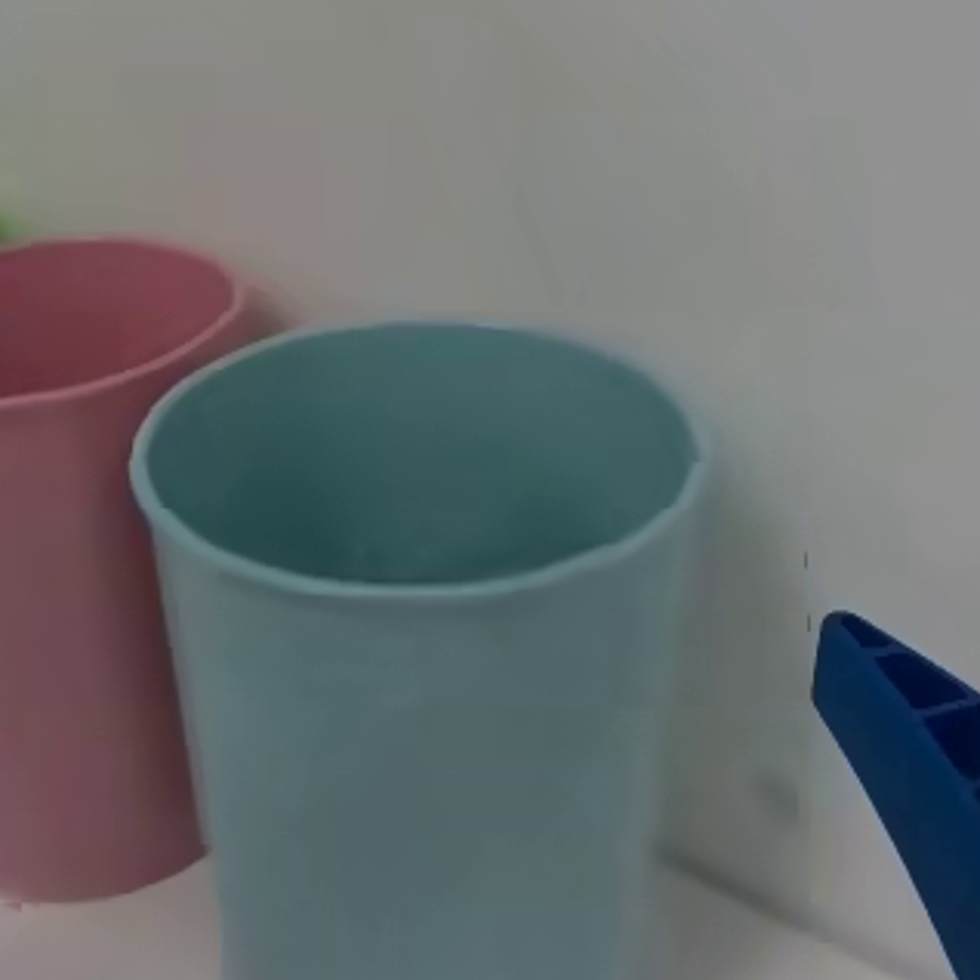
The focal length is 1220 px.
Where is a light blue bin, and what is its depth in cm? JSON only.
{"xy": [426, 716], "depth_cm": 29.7}
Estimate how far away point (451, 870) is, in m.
0.320
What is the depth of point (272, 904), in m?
0.350
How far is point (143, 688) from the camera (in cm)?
44.3
